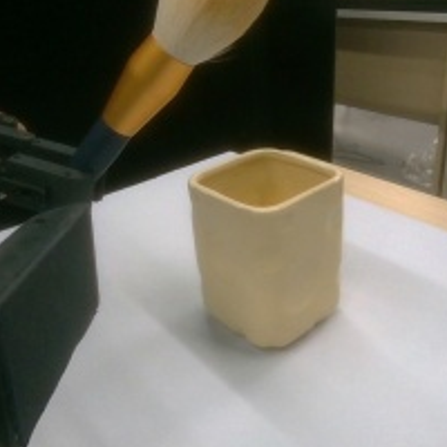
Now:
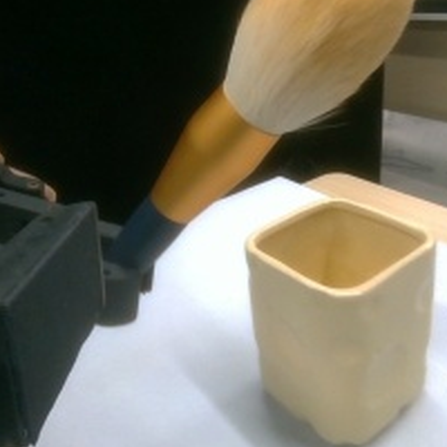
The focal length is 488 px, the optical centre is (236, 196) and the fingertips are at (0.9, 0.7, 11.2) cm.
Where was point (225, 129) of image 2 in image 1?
[155, 61]
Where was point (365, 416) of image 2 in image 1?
[285, 321]
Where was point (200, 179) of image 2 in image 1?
[138, 100]
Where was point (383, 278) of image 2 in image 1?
[295, 200]
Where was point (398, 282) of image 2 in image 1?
[309, 205]
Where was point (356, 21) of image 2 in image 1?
out of view
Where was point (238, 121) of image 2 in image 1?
[163, 55]
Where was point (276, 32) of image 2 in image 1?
out of view
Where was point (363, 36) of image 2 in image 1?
out of view
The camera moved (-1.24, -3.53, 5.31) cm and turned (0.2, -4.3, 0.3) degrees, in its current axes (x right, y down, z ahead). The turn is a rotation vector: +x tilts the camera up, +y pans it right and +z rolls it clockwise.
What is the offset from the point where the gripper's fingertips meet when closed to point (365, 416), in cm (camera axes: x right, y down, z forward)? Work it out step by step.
Same point in image 1: (285, 321)
Lens distortion: small
Corrected for the turn = (285, 321) rotated by (-0.2, 4.3, -0.3) degrees = (323, 324)
Shift in y = 324 - 416 = -92 px
Pixels from centre = 324 - 196 = 128 px
Depth = (focal length * move down - pixels from centre * move ahead) / shift = (488 * (-3.53) - 128 * 5.31) / (-92) = (-1722.64 - 679.68) / (-92) = -2402.32 / (-92) = 26.1 cm
Right of the camera ~ 7.0 cm
Down from the camera ~ 11.9 cm
Offset = (right, down, depth) - fingertips = (7.0, 11.9, 26.1) - (0.9, 0.7, 11.2) = (6.1, 11.2, 14.9) cm
Would closing now pinch that exact spot? no
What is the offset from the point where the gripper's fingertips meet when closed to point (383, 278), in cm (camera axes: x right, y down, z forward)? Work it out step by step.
Same point in image 1: (295, 200)
Lens distortion: small
Corrected for the turn = (295, 200) rotated by (-0.2, 4.3, -0.3) degrees = (333, 201)
Shift in y = 201 - 278 = -77 px
Pixels from centre = 201 - 196 = 5 px
Depth = (focal length * move down - pixels from centre * move ahead) / shift = (488 * (-3.53) - 5 * 5.31) / (-77) = (-1722.64 - 26.55) / (-77) = -1749.19 / (-77) = 22.7 cm
Right of the camera = (x - centre x) * depth / focal length = (383 - 236) * 22.7 / 488 = 6.8 cm
Down from the camera = (y - centre y) * depth / focal length = (278 - 196) * 22.7 / 488 = 3.8 cm
Offset = (right, down, depth) - fingertips = (6.8, 3.8, 22.7) - (0.9, 0.7, 11.2) = (5.9, 3.1, 11.5) cm
Would closing now pinch that exact spot? no
